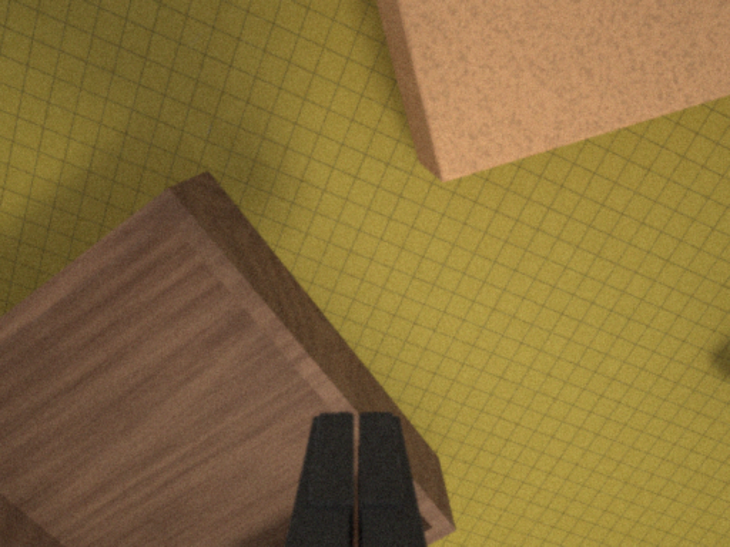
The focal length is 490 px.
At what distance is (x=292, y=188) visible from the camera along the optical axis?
0.706ft

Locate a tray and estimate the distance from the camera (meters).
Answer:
(177, 389), 0.243 meters

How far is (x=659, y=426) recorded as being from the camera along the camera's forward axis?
26.0 cm

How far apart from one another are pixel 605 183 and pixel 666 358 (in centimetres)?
10.0

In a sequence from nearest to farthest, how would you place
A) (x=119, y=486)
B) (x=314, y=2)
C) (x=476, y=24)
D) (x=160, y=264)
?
(x=476, y=24) < (x=314, y=2) < (x=160, y=264) < (x=119, y=486)

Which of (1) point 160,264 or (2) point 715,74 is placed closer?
(2) point 715,74

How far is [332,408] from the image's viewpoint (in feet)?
0.643

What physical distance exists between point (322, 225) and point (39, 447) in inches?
7.50

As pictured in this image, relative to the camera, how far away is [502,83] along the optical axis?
14.5cm

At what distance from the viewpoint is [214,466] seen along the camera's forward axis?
0.259 metres

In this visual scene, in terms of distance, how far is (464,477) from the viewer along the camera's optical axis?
26.8 centimetres

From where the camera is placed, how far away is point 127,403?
245mm

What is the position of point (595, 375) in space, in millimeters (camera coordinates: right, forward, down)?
(118, 249, 52)

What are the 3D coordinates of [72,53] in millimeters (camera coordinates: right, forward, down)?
(-118, 196, -89)

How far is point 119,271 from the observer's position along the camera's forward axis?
0.731ft

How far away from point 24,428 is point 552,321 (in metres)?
0.272

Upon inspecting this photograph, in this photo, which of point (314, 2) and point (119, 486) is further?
point (119, 486)

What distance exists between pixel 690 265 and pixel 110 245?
9.91 inches
